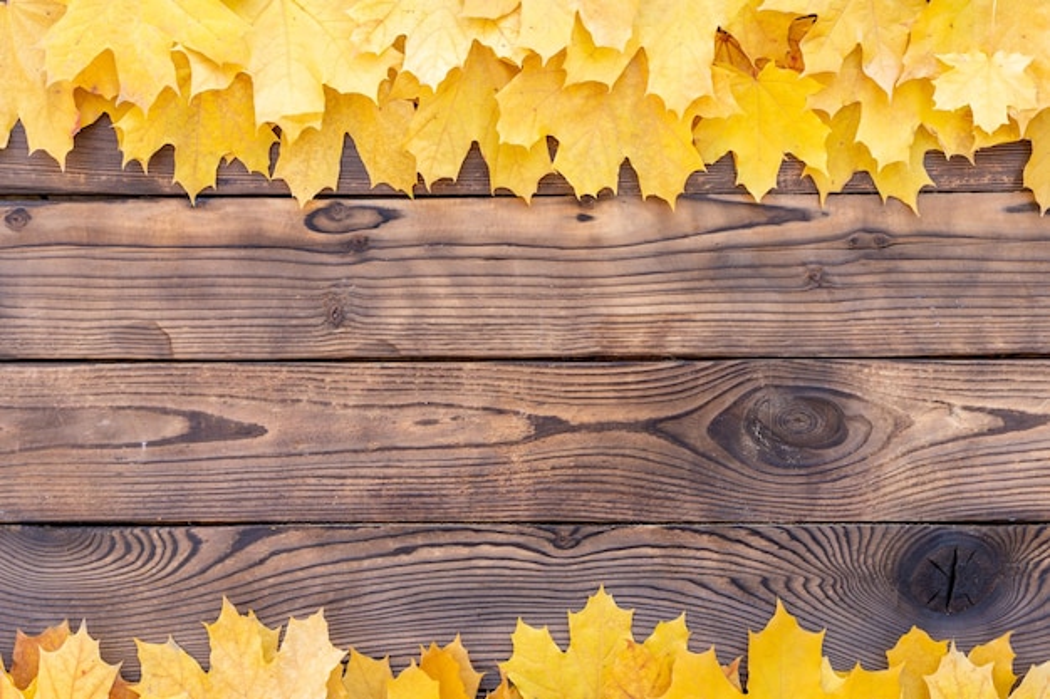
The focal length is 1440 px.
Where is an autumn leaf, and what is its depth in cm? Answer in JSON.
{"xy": [618, 136], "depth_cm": 97.1}
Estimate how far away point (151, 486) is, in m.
1.011
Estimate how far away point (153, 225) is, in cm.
100.7
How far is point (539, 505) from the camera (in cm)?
100.8
